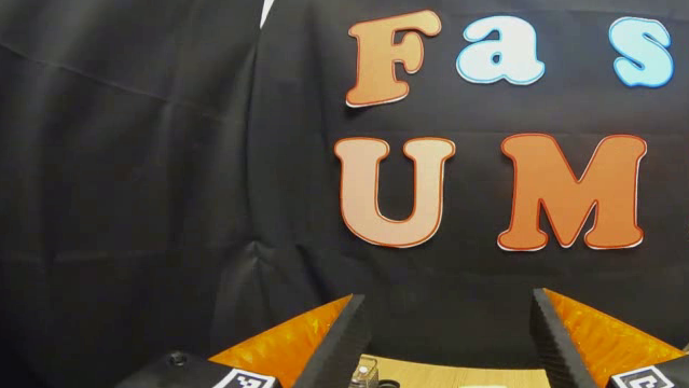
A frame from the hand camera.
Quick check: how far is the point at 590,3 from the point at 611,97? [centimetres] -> ~33.2 centimetres
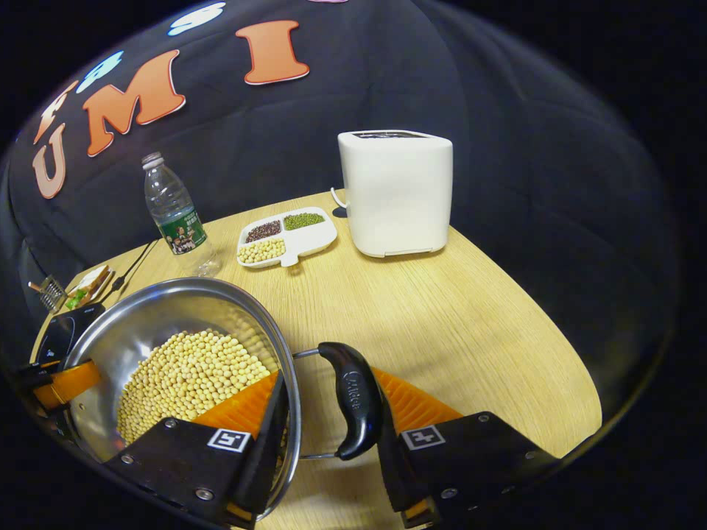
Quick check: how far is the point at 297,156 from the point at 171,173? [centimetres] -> ~37.2 centimetres
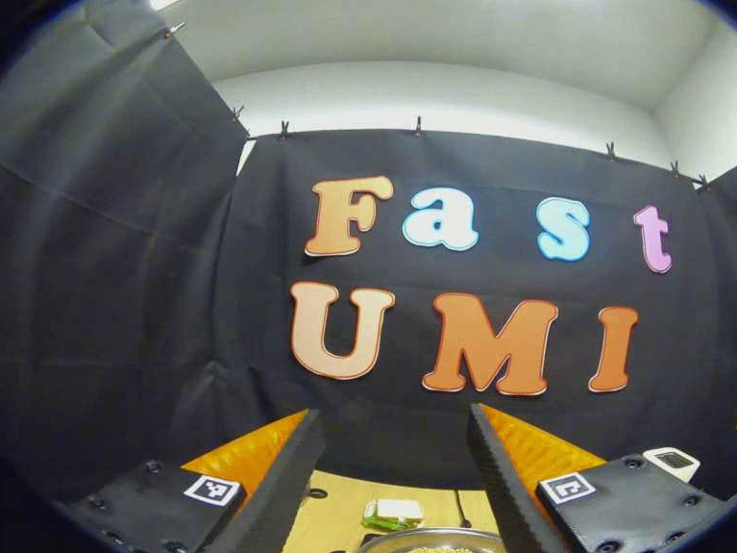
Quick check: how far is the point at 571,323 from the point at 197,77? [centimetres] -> ~153.6 centimetres
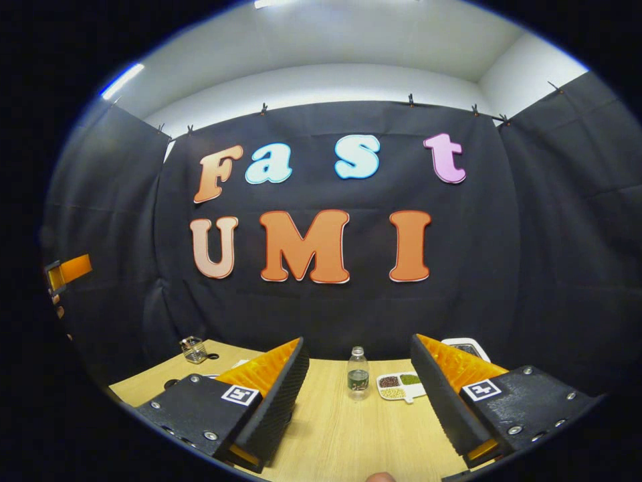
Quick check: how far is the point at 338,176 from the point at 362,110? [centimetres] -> ~44.1 centimetres
